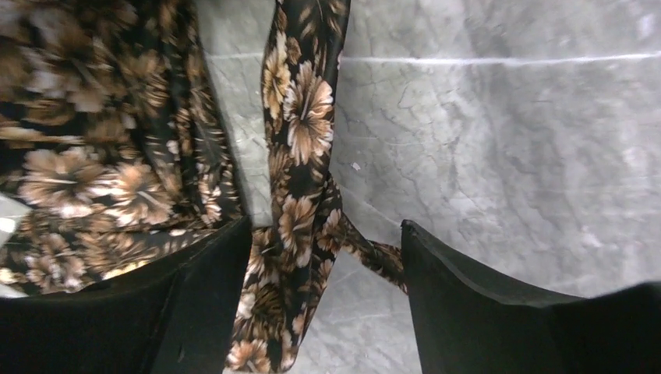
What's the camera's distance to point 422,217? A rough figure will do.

18 centimetres.

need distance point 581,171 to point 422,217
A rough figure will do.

8 centimetres.

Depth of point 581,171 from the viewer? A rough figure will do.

17 centimetres.

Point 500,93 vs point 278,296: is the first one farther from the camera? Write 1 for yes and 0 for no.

1

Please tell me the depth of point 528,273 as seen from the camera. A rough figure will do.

19 centimetres.

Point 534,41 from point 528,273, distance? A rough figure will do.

12 centimetres.

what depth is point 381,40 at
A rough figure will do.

14 centimetres.

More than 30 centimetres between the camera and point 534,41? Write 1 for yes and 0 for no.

0

